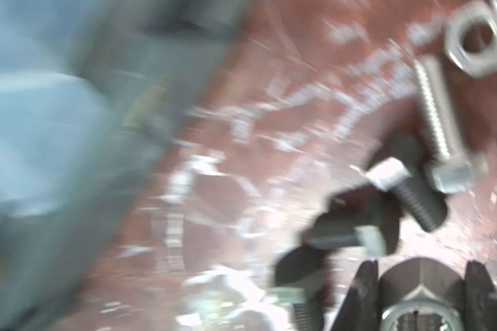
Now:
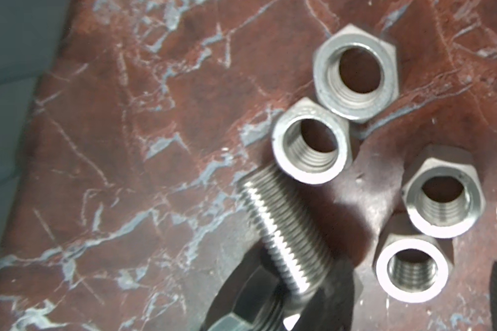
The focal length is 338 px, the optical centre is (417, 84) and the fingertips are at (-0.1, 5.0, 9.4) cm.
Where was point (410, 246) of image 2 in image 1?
out of view
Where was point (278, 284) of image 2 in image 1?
[422, 153]
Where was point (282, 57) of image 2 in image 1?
out of view
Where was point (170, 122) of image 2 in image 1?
[357, 15]
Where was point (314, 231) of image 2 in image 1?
[458, 116]
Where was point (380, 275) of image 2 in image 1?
out of view
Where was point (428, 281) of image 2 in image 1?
out of view
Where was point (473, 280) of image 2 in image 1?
out of view
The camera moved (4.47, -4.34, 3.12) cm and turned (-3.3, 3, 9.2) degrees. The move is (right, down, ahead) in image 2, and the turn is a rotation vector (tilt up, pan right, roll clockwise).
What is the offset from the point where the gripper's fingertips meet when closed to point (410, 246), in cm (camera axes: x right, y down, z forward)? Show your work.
In image 1: out of view, so can't triangulate
Estimated depth ≈ 10.6 cm
Right of the camera ≈ -0.2 cm
Down from the camera ≈ 4.7 cm
Offset = (right, down, depth) − fingertips = (-0.2, 4.7, 10.6) − (-0.1, 5.0, 9.4) = (-0.1, -0.3, 1.2) cm
Would closing now pinch that exact spot? maybe
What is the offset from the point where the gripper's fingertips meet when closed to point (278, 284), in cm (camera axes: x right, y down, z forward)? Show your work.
In image 1: (422, 153)
Lens distortion: small
Without the rotation = (422, 153) rotated by (3.3, -3, -9.2) degrees = (414, 133)
Shift in y = 133 − 284 = -151 px
Pixels from centre = 133 − 84 = 49 px
Depth = (focal length × move down − pixels from centre × move ahead) / shift = (338 × (-4.34) − 49 × 3.12) / (-151) = (-1466.92 − 152.88) / (-151) = -1619.8 / (-151) = 10.7 cm
Right of the camera ≈ -4.4 cm
Down from the camera ≈ 5.9 cm
Offset = (right, down, depth) − fingertips = (-4.4, 5.9, 10.7) − (-0.1, 5.0, 9.4) = (-4.3, 0.9, 1.3) cm
Would closing now pinch that exact spot? maybe
